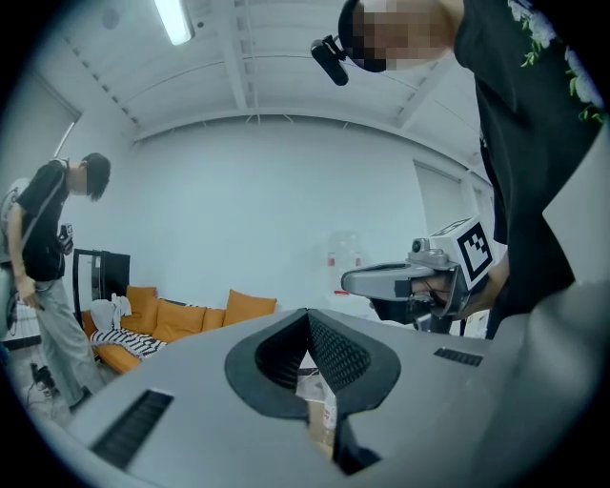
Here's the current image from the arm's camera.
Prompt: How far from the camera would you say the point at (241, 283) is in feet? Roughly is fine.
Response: 4

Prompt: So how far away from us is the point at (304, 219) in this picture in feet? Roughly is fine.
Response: 4

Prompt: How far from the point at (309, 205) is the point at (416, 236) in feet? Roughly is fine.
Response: 4

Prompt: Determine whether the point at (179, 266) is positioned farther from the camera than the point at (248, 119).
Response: no

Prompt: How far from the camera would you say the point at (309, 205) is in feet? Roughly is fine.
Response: 5

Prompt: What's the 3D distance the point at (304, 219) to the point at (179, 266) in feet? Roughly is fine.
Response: 4

